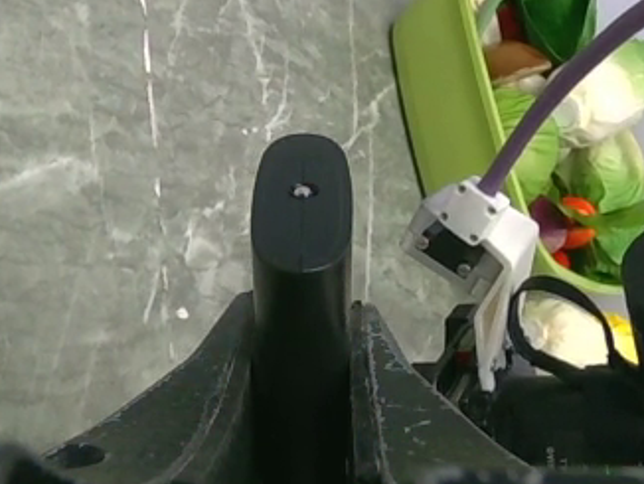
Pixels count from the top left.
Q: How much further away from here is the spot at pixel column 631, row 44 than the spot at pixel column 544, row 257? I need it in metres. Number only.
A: 0.190
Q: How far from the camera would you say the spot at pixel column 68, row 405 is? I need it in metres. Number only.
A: 0.271
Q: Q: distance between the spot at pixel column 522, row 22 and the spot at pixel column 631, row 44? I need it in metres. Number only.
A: 0.144
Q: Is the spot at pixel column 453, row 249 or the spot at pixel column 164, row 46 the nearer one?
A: spot at pixel column 453, row 249
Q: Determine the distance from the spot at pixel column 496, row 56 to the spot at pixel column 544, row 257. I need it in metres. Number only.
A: 0.175
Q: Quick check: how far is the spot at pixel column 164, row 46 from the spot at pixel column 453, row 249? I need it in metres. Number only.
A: 0.179
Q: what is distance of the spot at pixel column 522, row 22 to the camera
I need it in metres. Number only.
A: 0.658
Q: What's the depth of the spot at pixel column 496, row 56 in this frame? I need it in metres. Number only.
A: 0.611
